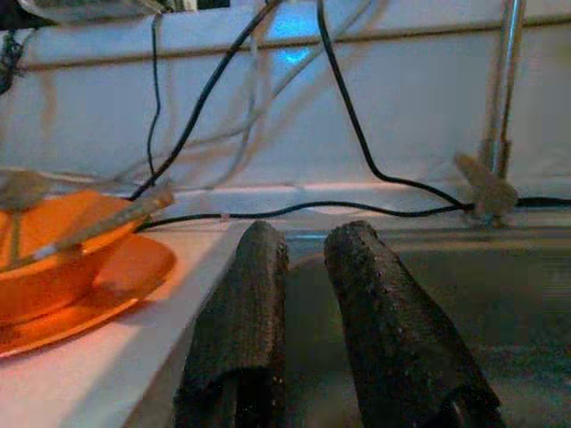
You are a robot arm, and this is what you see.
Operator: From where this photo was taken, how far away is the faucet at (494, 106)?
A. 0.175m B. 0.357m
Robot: B
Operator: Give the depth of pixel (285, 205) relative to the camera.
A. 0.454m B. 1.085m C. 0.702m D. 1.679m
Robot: A
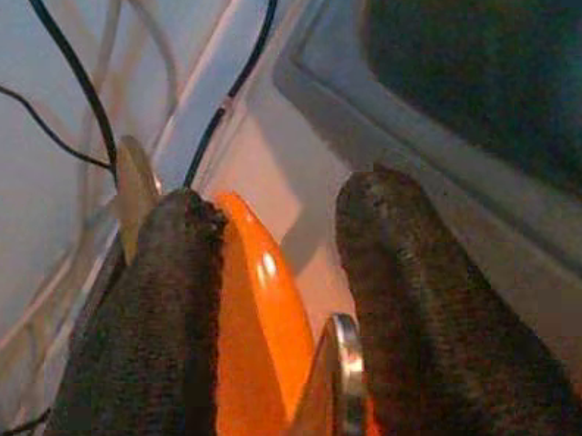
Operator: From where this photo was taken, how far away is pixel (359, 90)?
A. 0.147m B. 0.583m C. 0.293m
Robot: C
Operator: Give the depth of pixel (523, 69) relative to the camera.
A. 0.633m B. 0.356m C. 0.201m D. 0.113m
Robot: B
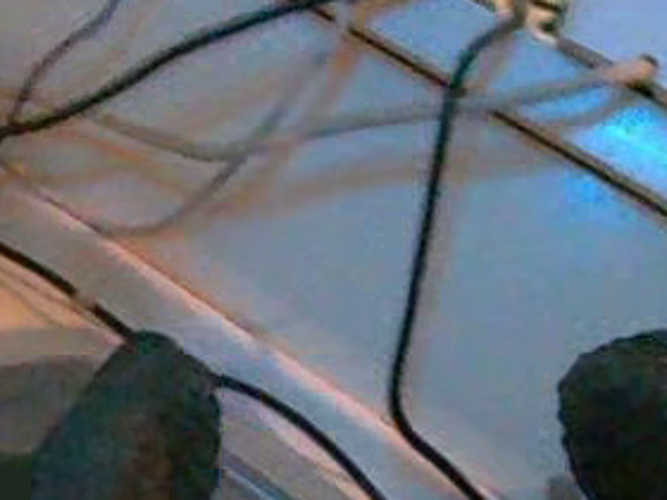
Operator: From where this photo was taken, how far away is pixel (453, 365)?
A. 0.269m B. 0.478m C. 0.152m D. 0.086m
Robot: B
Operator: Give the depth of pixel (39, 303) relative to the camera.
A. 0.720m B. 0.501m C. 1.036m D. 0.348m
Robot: B
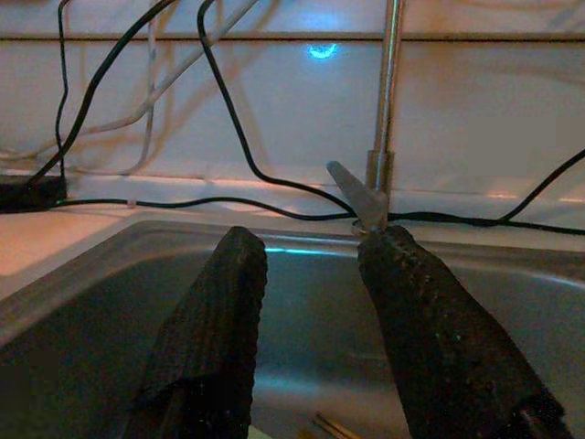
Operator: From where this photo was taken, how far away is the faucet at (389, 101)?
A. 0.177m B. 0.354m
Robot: B
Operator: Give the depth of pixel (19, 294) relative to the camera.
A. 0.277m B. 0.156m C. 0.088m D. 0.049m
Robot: A
